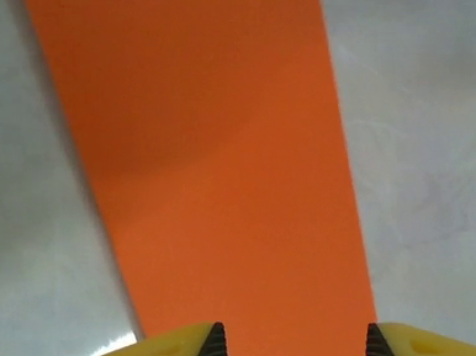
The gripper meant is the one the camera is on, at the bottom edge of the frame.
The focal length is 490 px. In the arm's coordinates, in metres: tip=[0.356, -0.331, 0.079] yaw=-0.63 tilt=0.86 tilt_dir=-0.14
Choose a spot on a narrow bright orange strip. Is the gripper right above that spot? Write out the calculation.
Narrow bright orange strip: at (212, 113)
Going straight down, the gripper lands at: (151, 283)
Error right in the image ≈ 0.019 m
Error up in the image ≈ 0.045 m
Image right, in the arm's axes = (cos(yaw), sin(yaw)) = (cos(-0.63), sin(-0.63)) = (0.808, -0.589)
Image up, in the arm's axes = (-sin(yaw), cos(yaw)) = (0.589, 0.808)
Move = error right * image right + error up * image up = 0.019 * (0.808, -0.589) + 0.045 * (0.589, 0.808) = (0.042, 0.025) m
New position = tip + move = (0.356, -0.331) + (0.042, 0.025) = (0.398, -0.306) m
Distance to move = sqrt(0.042^2 + 0.025^2) = 0.049 m
Lined up (within 0.02 m)? 0.049 >= 0.02, so no
